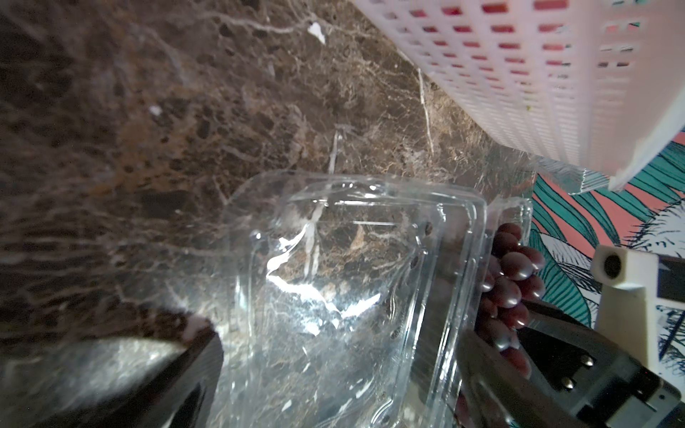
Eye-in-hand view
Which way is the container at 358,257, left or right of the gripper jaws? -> Right.
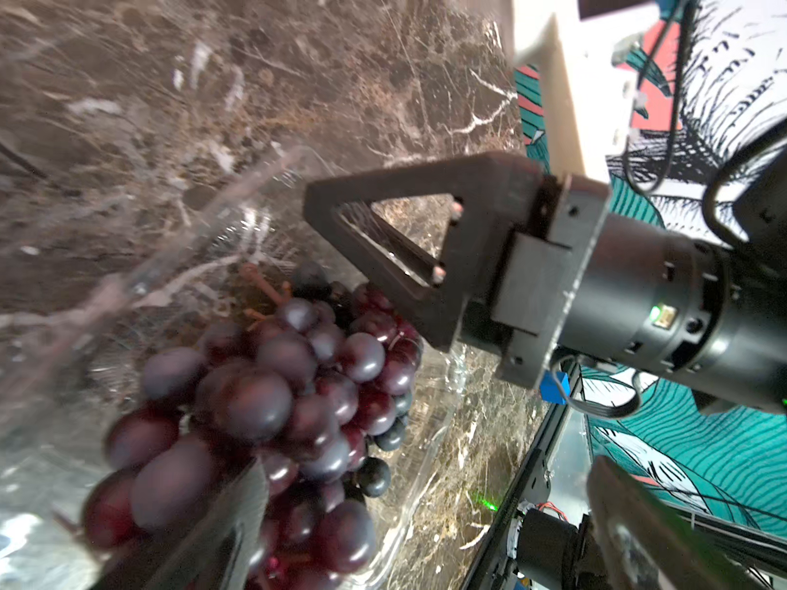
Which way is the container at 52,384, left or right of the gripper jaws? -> Left.
